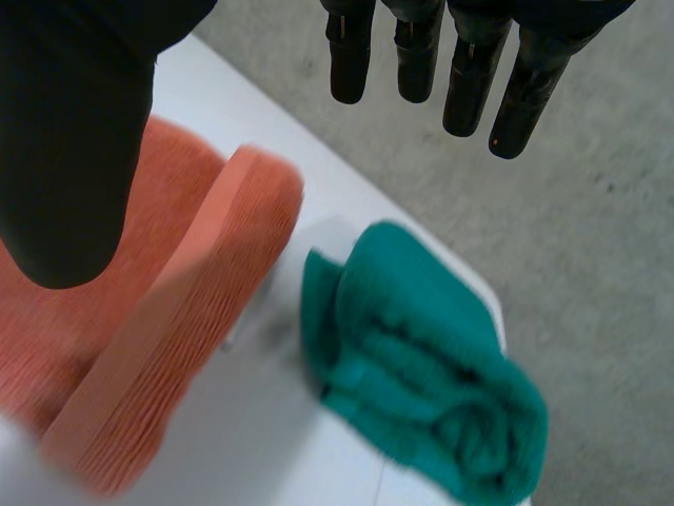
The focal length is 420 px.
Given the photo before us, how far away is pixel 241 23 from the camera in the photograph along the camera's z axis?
618mm

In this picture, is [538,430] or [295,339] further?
[295,339]

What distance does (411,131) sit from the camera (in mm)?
600

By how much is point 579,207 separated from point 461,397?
0.444 metres

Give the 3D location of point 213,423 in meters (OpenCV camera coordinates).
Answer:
(-0.058, 0.084, 0.201)

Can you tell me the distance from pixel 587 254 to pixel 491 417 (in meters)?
0.447

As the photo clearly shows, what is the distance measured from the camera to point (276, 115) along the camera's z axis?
0.599 m

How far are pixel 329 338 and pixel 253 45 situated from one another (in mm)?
519

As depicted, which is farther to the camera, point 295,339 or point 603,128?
point 603,128

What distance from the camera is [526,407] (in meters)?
0.229

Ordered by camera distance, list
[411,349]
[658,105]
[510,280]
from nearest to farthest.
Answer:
[411,349] → [658,105] → [510,280]

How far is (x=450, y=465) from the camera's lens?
0.258 meters

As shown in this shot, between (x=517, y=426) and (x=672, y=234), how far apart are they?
0.482 meters

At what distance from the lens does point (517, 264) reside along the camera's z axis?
2.040 feet

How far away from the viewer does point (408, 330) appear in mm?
243

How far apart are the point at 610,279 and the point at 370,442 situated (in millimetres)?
511

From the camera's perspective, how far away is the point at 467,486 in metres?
0.256

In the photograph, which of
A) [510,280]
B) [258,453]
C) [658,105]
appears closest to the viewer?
[258,453]

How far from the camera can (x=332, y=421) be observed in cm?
24.8

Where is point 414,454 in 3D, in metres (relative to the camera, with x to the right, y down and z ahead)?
(0.050, 0.126, 0.254)

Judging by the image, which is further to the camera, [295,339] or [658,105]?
[658,105]

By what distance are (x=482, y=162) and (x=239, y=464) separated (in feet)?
1.702

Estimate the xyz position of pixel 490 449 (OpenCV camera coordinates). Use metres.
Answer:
(0.094, 0.120, 0.247)
